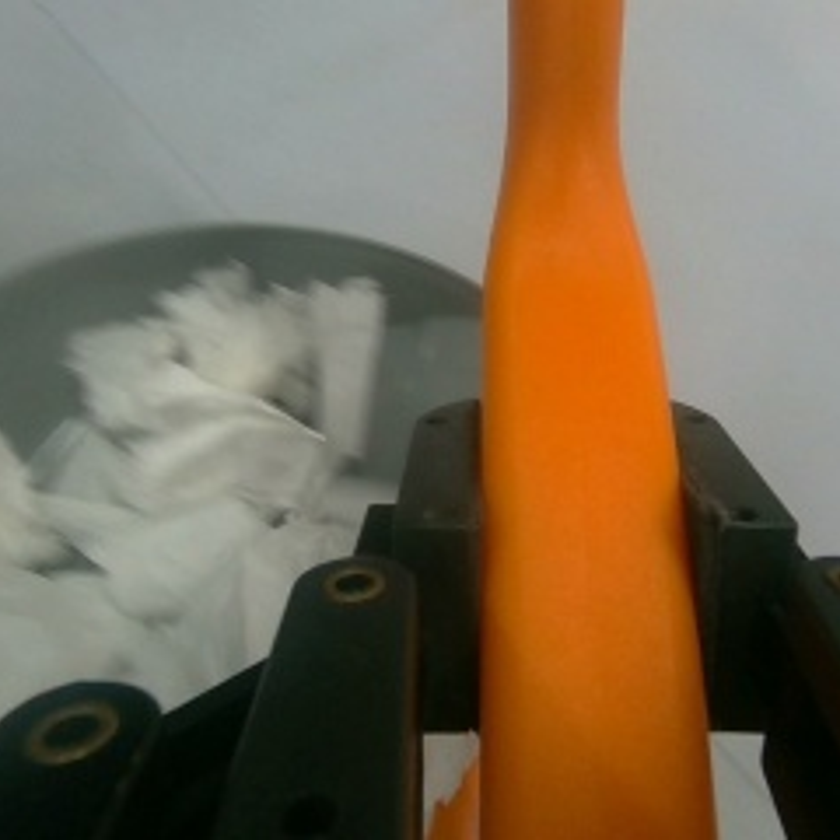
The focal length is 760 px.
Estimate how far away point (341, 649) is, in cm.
6.2
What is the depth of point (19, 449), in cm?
20.4
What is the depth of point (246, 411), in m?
0.213
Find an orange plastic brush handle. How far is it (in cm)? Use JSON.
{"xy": [593, 726], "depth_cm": 7.2}
